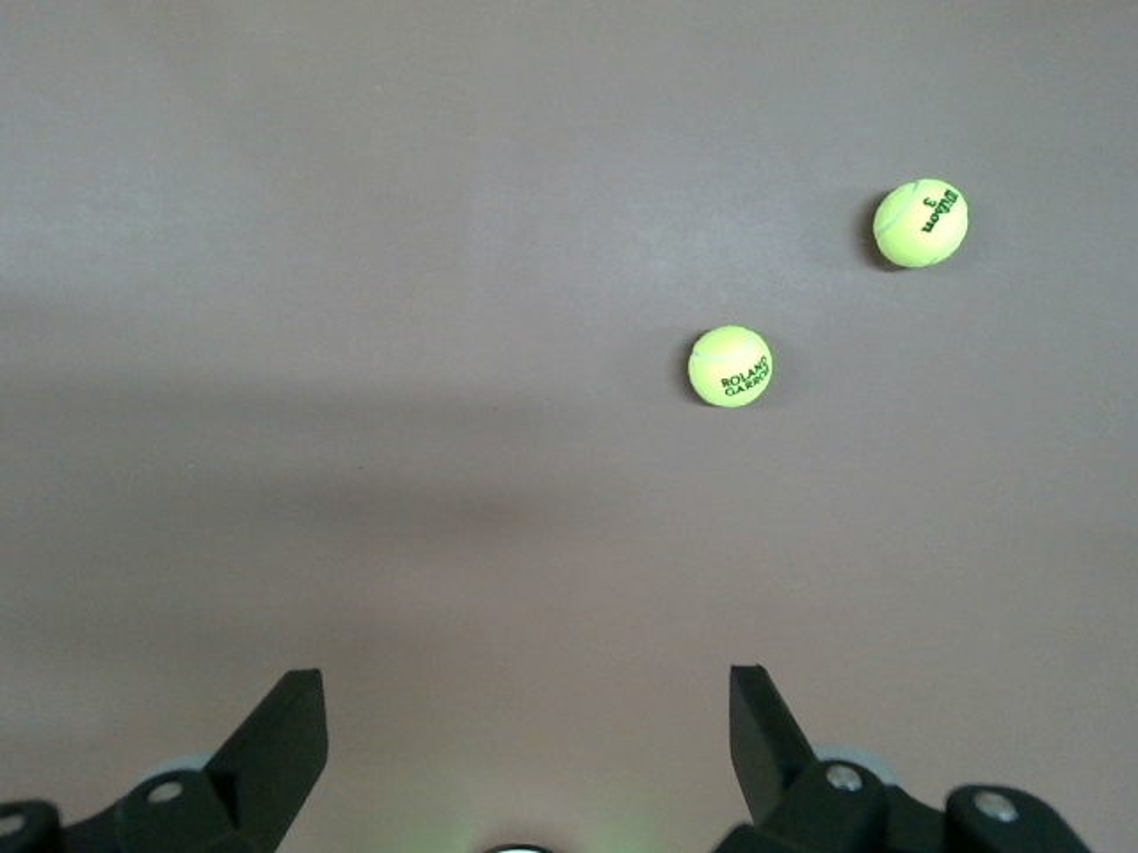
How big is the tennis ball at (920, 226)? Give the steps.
Real size ≈ 6.7 cm
Edges: (920, 180), (920, 267)
Size in the image = 267 − 180 = 87 px
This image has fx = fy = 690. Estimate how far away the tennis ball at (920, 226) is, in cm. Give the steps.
Distance from the camera = focal length × real size / size in the image = 690 × 6.7 / 87 = 53.1 cm
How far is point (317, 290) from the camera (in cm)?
61.1
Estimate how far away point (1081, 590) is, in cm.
64.1
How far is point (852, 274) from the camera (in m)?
0.599
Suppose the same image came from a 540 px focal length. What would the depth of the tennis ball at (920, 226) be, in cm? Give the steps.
Distance from the camera = focal length × real size / size in the image = 540 × 6.7 / 87 = 41.6 cm
